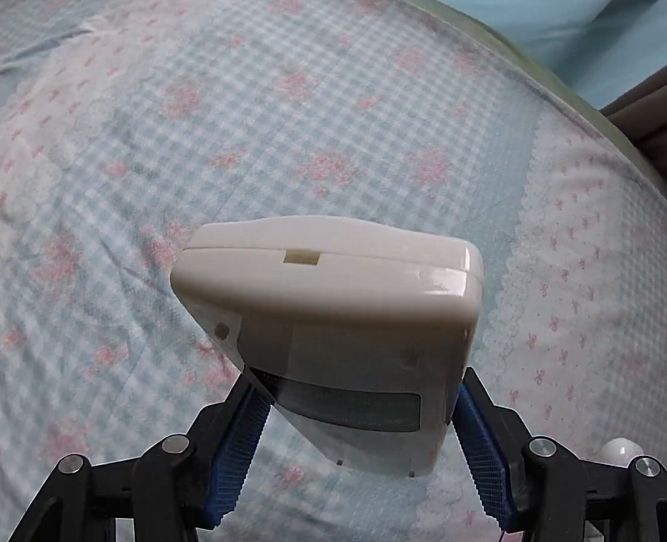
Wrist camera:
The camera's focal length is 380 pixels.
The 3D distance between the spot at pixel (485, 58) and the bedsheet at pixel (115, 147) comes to 510 mm.
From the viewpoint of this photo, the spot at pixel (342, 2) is 450 mm away.
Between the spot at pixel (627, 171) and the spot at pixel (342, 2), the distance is 540 mm.
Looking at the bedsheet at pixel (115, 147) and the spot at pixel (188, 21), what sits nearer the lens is the bedsheet at pixel (115, 147).
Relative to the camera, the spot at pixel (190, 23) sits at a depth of 386 mm.
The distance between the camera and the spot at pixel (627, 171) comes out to 485 mm.
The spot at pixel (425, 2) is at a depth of 494 mm.
